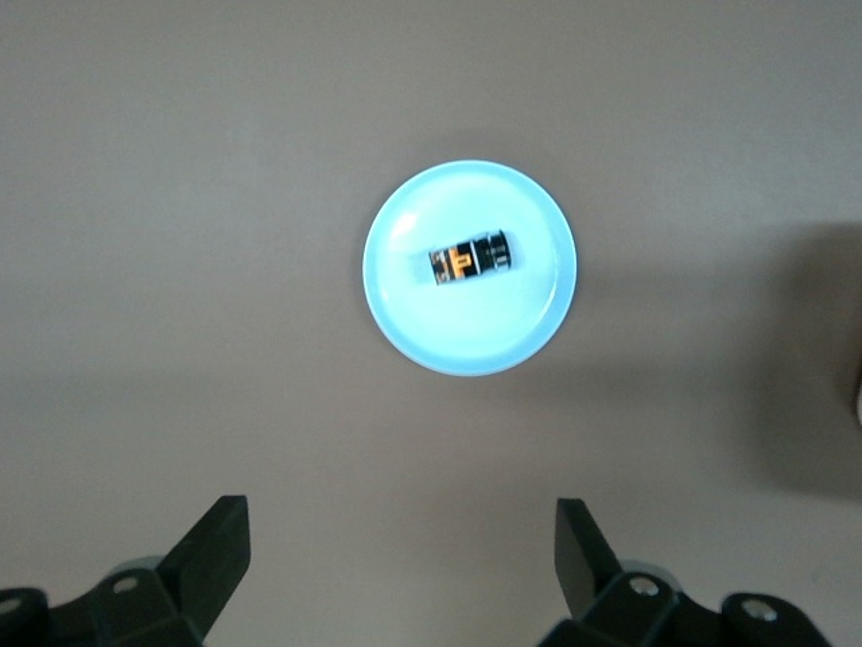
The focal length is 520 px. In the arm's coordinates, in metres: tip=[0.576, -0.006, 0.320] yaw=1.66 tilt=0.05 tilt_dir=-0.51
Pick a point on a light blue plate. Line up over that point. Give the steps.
Light blue plate: pixel (472, 326)
Spot straight below the gripper: (434, 352)
Offset right in the image ≈ 0.034 m
Offset up in the image ≈ 0.022 m
Image right, in the arm's axes = (cos(yaw), sin(yaw)) = (cos(1.66), sin(1.66)) = (-0.089, 0.996)
Image up, in the arm's axes = (-sin(yaw), cos(yaw)) = (-0.996, -0.089)
Move = offset right · image right + offset up · image up = 0.034 · (-0.089, 0.996) + 0.022 · (-0.996, -0.089) = (-0.025, 0.032) m
Goal = tip + move = (0.576, -0.006) + (-0.025, 0.032) = (0.551, 0.026) m
Length of the move = √((-0.025)² + 0.032²) = 0.041 m
Lined up before the move (within 0.02 m)? 0.041 ≥ 0.02, so no
